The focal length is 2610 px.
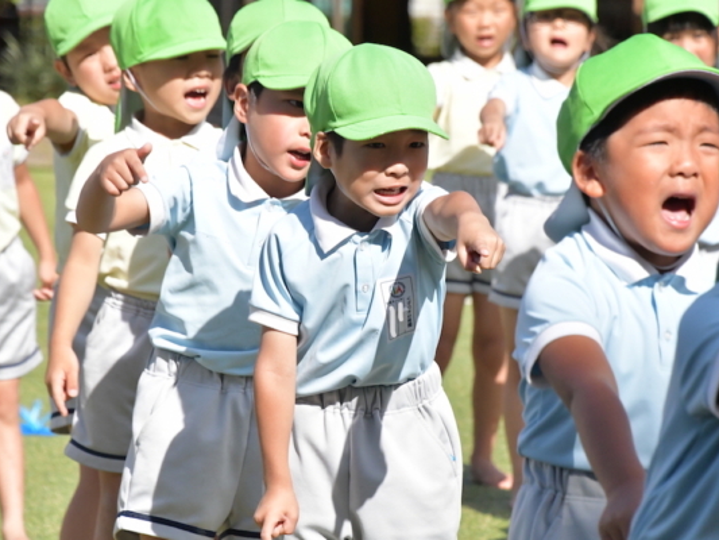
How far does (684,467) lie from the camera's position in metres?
4.56

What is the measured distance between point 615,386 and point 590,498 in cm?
74

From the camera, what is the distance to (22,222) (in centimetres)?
1043

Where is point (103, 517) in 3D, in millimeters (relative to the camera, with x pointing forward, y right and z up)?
(7956, -781, -754)

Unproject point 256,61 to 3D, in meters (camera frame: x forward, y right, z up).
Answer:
(6.72, -0.26, 0.54)

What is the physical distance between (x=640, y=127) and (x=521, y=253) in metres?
4.73

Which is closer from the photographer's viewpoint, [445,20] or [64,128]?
[64,128]

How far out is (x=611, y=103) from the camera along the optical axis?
5.63 meters

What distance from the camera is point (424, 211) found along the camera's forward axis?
20.0 ft

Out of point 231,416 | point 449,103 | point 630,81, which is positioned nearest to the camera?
point 630,81

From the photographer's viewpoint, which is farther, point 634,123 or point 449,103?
point 449,103

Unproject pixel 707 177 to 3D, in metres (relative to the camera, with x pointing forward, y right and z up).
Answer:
(5.50, 0.73, 0.19)

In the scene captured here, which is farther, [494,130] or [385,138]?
[494,130]

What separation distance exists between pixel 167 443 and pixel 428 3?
4584 centimetres

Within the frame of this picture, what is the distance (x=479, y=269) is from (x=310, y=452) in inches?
46.5

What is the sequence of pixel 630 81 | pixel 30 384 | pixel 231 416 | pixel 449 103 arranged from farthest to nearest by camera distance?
1. pixel 30 384
2. pixel 449 103
3. pixel 231 416
4. pixel 630 81

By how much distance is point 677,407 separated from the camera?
462 cm

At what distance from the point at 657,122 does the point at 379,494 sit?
1184 mm

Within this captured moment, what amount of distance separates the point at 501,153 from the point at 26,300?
1988mm

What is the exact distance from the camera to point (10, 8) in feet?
144

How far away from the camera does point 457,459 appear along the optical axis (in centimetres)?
652

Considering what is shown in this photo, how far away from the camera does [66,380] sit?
24.5 ft

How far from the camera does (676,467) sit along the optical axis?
461 cm
